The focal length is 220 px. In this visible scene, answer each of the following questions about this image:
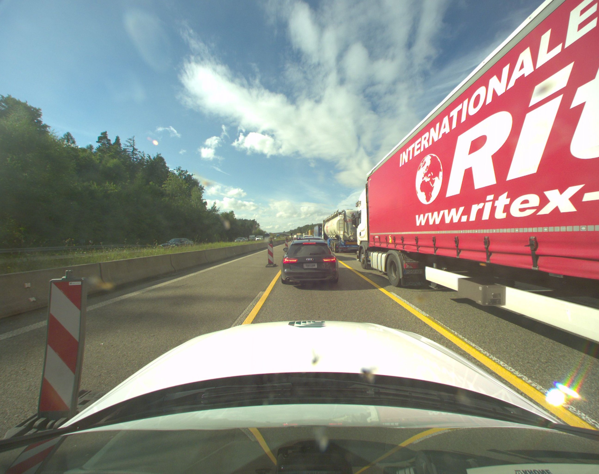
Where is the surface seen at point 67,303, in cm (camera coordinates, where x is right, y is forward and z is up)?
(-594, 564, -169)

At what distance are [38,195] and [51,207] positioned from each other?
1.44 metres

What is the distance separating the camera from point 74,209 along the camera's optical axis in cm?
2788

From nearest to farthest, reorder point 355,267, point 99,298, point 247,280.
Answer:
point 99,298, point 247,280, point 355,267

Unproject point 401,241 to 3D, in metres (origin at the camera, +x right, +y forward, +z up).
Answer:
(2.65, 6.07, -0.17)

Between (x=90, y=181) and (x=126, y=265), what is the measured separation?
38889 mm

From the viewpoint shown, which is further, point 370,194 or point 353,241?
point 353,241

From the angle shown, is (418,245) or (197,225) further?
(197,225)

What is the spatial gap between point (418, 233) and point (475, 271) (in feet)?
4.20

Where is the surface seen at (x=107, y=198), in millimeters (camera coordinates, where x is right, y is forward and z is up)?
(-30361, 34658, 5660)

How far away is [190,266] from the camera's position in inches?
462

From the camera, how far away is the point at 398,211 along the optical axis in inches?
244

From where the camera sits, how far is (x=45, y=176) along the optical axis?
2234 centimetres

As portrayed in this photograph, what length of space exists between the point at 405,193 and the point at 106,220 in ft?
135

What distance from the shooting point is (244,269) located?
10763 mm

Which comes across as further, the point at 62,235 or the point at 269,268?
the point at 62,235

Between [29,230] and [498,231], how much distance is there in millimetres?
36808

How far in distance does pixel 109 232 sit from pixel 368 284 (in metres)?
39.6

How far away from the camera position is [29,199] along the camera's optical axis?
23602mm

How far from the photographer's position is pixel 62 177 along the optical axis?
24823mm

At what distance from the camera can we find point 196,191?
2274 inches

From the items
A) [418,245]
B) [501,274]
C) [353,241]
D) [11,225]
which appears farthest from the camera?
[11,225]

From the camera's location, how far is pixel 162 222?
43.1m
